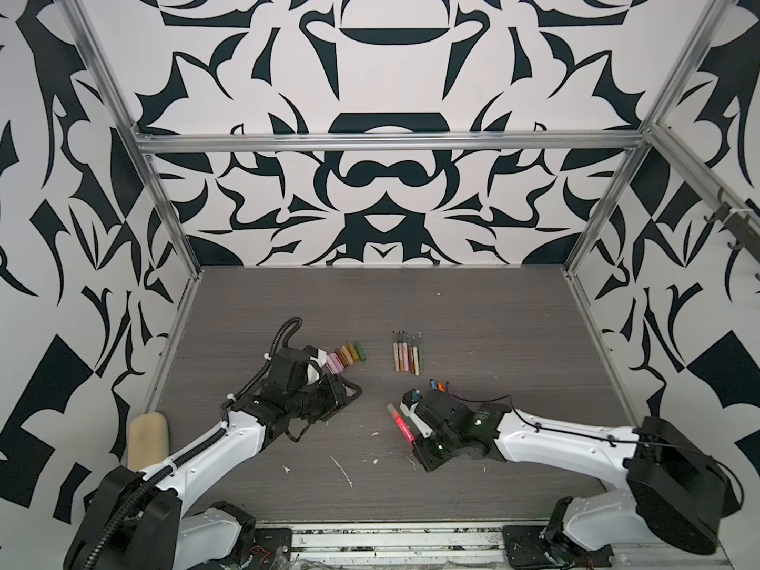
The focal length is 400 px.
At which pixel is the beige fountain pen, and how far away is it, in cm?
(395, 349), 103.6 cm
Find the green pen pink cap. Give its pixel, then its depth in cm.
(421, 355), 102.4 cm
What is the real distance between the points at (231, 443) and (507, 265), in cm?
102.0
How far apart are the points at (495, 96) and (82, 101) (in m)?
0.859
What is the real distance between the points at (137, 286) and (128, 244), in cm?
10.7
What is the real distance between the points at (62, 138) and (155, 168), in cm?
26.9
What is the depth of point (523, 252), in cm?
124.0
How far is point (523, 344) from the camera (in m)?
1.052
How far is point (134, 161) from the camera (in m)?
0.970
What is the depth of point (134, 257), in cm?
96.9
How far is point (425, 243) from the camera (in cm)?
121.8
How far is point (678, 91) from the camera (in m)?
0.854
